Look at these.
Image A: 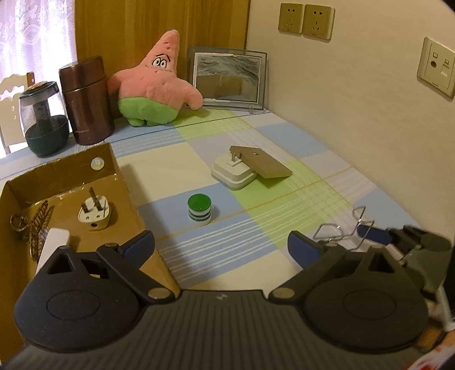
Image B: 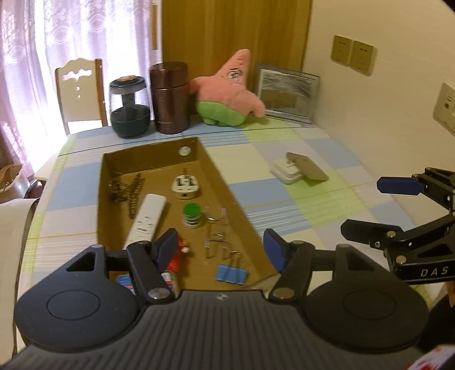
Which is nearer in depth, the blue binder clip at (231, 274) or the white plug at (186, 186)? The blue binder clip.
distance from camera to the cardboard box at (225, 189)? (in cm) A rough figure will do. About 36 centimetres.
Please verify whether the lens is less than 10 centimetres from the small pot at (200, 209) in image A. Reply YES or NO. NO.
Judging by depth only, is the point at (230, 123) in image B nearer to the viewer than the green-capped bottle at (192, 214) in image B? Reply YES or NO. NO.
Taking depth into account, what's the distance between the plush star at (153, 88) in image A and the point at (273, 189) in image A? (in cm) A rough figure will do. About 32 centimetres.
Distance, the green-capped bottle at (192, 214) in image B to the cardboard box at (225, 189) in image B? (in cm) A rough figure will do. About 7 centimetres.
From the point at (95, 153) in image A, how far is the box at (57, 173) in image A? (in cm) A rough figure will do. About 8 centimetres.
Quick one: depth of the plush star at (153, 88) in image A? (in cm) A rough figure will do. About 41 centimetres.
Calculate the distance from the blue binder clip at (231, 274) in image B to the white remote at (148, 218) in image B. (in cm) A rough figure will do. About 16 centimetres.
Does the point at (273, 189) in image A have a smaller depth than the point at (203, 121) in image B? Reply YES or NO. YES.
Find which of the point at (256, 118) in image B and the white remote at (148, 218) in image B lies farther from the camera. The point at (256, 118) in image B.
